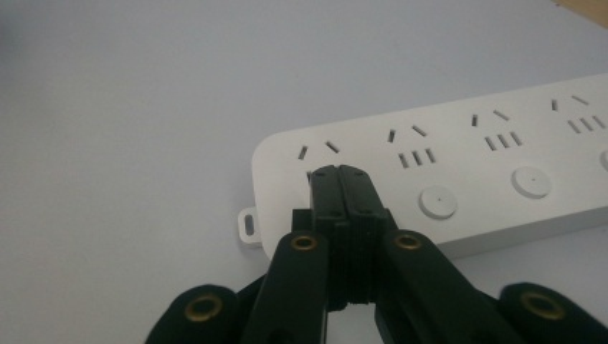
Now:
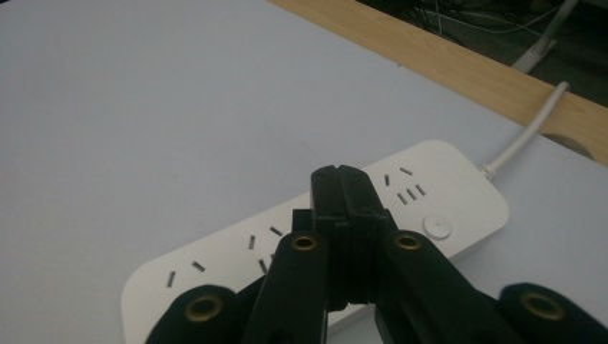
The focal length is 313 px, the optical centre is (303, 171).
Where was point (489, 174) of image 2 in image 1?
out of view
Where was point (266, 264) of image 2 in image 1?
[406, 159]
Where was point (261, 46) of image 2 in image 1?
out of view
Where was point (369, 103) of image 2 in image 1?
[516, 40]
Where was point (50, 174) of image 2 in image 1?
[176, 55]
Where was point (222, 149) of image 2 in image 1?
[346, 60]
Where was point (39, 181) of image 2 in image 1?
[166, 59]
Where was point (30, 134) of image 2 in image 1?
[161, 18]
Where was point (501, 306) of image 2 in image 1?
on the gripper
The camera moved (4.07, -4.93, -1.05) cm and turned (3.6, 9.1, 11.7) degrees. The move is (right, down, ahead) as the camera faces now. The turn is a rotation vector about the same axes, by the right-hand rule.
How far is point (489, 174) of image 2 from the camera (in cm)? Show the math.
Match in image 1: out of view, so can't triangulate
Depth by eye ≈ 19.5 cm
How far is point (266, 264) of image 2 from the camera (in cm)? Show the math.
Match in image 1: (406, 159)
Lens distortion: small
Corrected for the turn = (406, 159) rotated by (-3.6, -9.1, -11.7) degrees = (351, 164)
Shift in y = 164 − 264 = -100 px
Pixels from centre = 164 − 171 = -7 px
Depth = (focal length × move down − pixels from centre × move ahead) / shift = (313 × (-4.93) − (-7) × (-1.05)) / (-100) = (-1543.09 − 7.35) / (-100) = -1550.44 / (-100) = 15.5 cm
